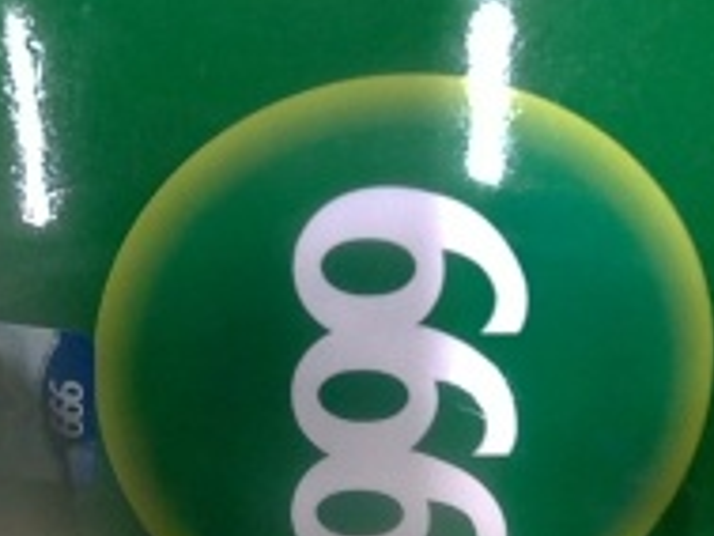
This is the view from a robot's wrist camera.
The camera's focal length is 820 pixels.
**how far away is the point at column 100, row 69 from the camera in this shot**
about 6.8cm

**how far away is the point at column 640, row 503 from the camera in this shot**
about 8.0cm

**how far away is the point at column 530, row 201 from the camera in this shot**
about 7.1cm

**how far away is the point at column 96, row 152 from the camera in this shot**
about 7.0cm

